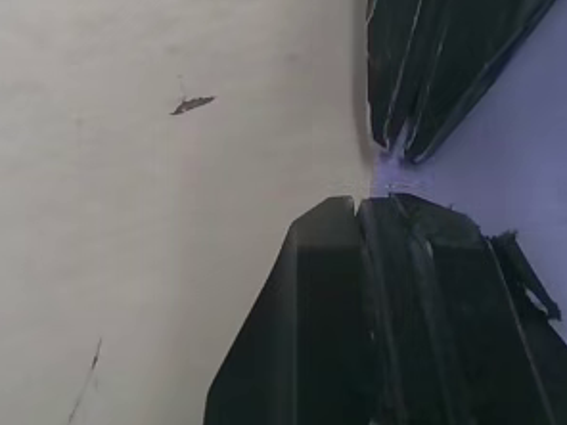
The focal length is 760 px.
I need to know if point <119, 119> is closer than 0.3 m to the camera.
yes
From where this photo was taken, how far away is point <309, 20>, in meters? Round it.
0.12
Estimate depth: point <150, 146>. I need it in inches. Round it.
5
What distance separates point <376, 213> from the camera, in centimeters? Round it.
8
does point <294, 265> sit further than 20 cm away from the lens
no
